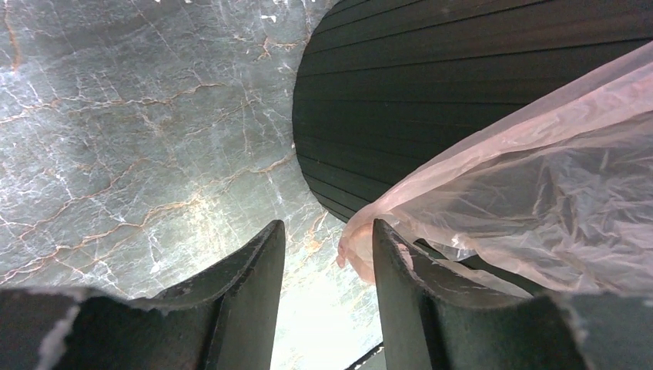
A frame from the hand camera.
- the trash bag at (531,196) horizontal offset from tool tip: 2 inches to the right
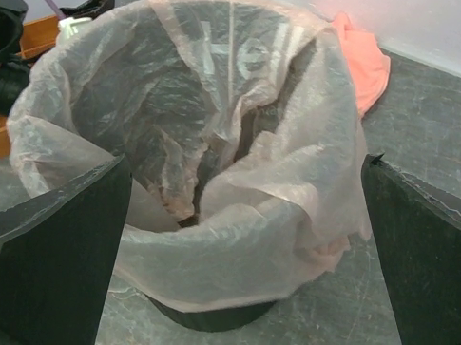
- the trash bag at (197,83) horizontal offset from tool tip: 2 inches to the left
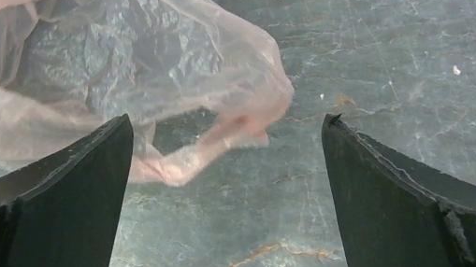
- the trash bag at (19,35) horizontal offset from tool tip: 3 inches to the left
